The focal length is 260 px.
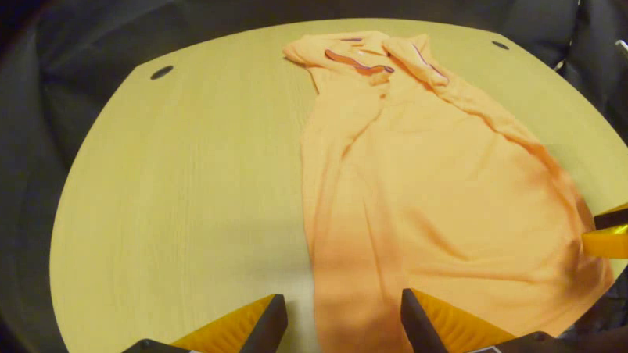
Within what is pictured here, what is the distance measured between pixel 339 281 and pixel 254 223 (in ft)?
0.30

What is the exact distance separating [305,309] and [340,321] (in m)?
0.03

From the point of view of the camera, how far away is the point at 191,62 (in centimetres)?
47.8

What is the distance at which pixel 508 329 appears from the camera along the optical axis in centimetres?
12.0

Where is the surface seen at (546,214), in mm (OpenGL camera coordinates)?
(251, -42, -181)

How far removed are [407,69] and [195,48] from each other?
537 mm

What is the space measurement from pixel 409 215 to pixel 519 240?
11.9 cm

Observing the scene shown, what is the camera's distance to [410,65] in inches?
13.22

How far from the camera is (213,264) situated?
0.628 ft

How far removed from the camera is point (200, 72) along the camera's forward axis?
0.44 m

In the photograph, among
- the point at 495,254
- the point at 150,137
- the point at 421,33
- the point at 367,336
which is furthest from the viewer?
the point at 421,33

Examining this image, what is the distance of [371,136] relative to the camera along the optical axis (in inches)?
10.13

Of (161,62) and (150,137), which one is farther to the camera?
(161,62)

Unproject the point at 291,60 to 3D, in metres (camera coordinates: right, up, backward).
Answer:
(-0.046, 0.239, -0.408)

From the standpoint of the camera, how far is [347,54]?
37.4 centimetres

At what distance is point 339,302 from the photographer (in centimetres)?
16.0

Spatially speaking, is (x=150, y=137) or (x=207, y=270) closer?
(x=207, y=270)

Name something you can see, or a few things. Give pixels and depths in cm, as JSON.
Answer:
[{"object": "orange knit polo shirt", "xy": [434, 202], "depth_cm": 20.4}, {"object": "pale round wooden table", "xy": [184, 202], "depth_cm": 23.5}]
